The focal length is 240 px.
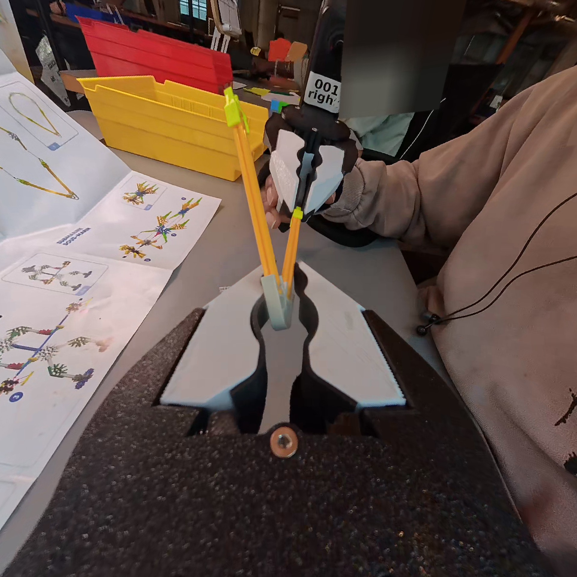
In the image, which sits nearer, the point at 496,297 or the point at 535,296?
the point at 535,296

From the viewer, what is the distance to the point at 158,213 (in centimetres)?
35.2

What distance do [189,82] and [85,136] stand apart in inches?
14.49

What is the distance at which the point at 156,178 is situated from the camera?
435 millimetres

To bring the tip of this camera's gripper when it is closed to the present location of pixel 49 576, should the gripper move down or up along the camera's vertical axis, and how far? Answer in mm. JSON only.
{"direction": "down", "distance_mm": 58}

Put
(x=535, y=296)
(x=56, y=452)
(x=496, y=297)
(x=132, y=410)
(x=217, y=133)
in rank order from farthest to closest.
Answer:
(x=217, y=133) → (x=496, y=297) → (x=535, y=296) → (x=56, y=452) → (x=132, y=410)

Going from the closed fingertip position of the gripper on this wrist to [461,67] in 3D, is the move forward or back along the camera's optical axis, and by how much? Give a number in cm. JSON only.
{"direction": "forward", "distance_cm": 74.9}

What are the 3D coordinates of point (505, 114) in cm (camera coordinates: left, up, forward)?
(-26.4, 21.2, 29.4)

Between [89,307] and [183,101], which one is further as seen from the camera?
[183,101]

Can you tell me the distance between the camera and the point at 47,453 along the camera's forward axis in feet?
0.495

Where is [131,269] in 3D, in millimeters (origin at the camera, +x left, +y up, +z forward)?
(174, 22, 269)

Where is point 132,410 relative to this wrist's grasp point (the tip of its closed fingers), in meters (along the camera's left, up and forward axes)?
(0.040, -0.045, -0.091)

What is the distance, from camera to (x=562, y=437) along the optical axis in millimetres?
175

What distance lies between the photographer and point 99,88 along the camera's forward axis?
40.6 centimetres

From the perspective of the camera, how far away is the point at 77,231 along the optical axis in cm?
29.5

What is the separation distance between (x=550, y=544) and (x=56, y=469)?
34.2cm

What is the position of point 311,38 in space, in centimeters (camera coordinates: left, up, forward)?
(-38.9, 428.3, 414.9)

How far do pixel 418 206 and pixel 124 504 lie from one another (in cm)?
45.9

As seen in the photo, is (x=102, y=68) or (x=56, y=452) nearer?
(x=56, y=452)

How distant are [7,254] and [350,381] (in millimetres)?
364

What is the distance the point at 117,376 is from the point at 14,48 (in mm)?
523

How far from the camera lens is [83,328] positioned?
21.3 cm

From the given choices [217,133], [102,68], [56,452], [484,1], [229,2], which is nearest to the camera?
[56,452]

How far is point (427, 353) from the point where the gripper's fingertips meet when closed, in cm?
21.3

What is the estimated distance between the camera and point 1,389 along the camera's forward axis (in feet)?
0.556

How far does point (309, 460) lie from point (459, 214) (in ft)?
1.394

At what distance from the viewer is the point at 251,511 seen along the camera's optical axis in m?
0.043
